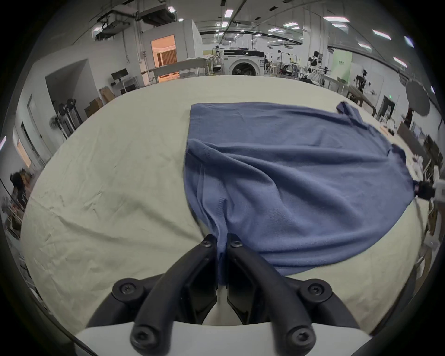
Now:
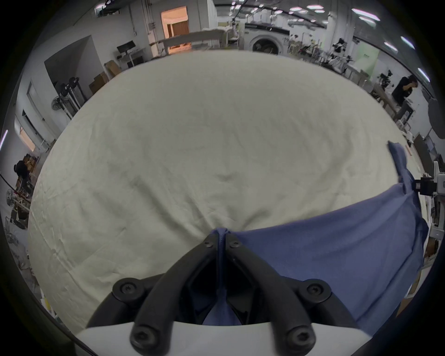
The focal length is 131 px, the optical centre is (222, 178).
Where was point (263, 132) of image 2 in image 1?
[223, 115]
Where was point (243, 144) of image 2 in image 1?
[207, 121]
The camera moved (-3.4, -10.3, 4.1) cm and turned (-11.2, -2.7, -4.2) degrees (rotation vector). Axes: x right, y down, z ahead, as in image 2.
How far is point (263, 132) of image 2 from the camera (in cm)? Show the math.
In image 1: (223, 115)
Lens distortion: too large to triangulate
Depth by eye: about 16.7 cm
